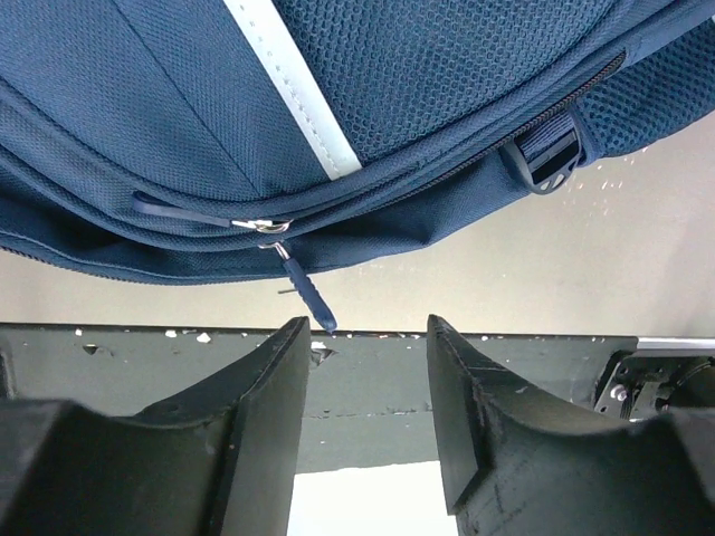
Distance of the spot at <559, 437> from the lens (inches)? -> 1.7
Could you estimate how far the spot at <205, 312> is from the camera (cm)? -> 24.4
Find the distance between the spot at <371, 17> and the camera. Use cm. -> 10.6
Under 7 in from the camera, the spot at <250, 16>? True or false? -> True
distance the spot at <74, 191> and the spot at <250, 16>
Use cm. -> 7.6
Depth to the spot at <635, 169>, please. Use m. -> 0.282
